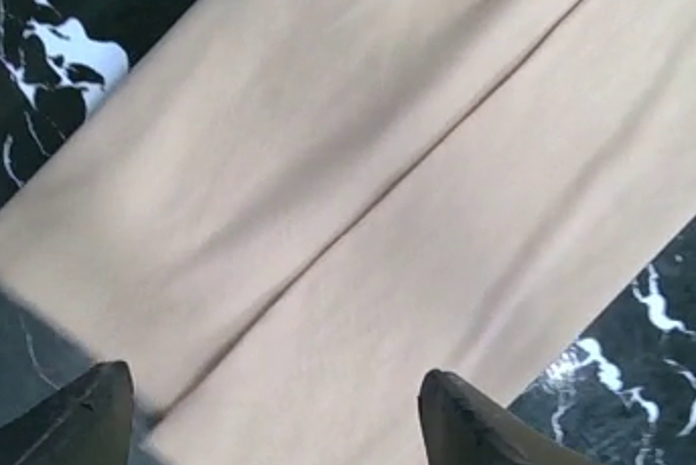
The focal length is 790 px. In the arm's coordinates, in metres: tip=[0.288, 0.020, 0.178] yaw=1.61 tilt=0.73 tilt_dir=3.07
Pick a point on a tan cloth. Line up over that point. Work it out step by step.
Tan cloth: pixel (520, 29)
Where the gripper would land: (240, 281)
Offset right in the picture ≈ 0.108 m
Offset up in the picture ≈ 0.100 m
Picture right, in the arm's axes = (cos(yaw), sin(yaw)) = (cos(1.61), sin(1.61)) = (-0.039, 0.999)
Picture up, in the arm's axes = (-sin(yaw), cos(yaw)) = (-0.999, -0.039)
Move = offset right * picture right + offset up * picture up = 0.108 * (-0.039, 0.999) + 0.100 * (-0.999, -0.039) = (-0.104, 0.104) m
Goal = tip + move = (0.288, 0.020) + (-0.104, 0.104) = (0.184, 0.124) m
Distance to move = sqrt((-0.104)^2 + 0.104^2) = 0.147 m
Lined up already (within 0.02 m)? 0.147 >= 0.02, so no
